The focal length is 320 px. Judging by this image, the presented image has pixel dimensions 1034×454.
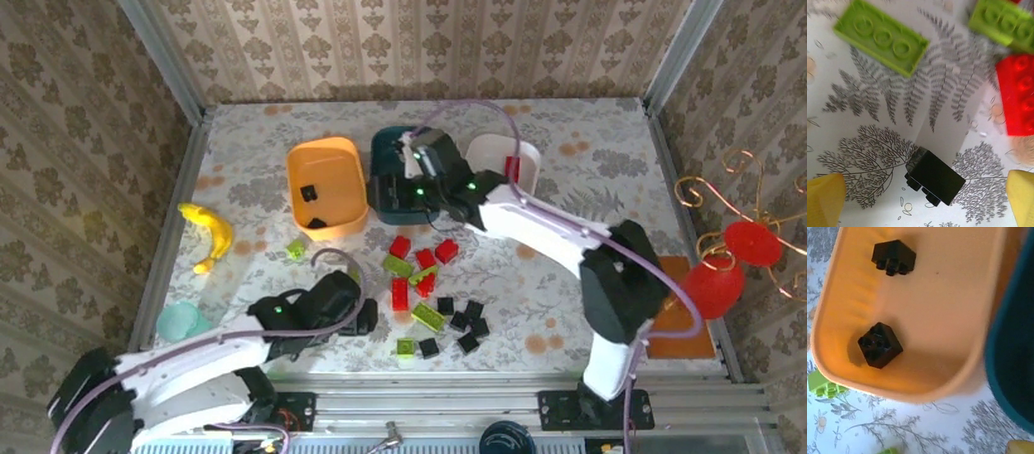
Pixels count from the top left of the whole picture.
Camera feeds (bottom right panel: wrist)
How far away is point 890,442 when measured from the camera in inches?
11.54

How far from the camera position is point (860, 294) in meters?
0.325

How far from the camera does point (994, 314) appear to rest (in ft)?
0.688

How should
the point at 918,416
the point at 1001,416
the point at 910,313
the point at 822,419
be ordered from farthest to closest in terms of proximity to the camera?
the point at 822,419, the point at 910,313, the point at 918,416, the point at 1001,416

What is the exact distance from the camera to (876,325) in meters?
0.305

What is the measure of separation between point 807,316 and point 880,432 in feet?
0.607

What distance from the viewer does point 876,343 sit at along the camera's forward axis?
0.298m

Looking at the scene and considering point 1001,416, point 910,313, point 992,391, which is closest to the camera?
point 992,391

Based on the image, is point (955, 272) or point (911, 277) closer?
point (955, 272)

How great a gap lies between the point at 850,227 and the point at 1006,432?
0.231m

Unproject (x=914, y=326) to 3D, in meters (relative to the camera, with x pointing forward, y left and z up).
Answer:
(0.308, 0.006, 0.013)

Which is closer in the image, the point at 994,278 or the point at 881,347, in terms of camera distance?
the point at 994,278

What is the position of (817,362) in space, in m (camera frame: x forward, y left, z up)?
(0.271, 0.089, -0.019)

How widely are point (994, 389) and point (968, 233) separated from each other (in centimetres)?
16.9

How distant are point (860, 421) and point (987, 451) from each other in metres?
0.128

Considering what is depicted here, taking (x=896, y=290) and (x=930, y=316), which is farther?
(x=896, y=290)

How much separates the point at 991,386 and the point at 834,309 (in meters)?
0.172

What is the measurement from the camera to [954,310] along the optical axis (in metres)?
0.291

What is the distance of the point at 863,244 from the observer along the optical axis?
1.056ft

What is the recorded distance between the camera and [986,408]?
259 millimetres

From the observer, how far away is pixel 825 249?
1.353ft

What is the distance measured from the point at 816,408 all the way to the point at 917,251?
202 mm

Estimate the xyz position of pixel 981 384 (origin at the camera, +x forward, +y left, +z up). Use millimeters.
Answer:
(266, -49, -35)
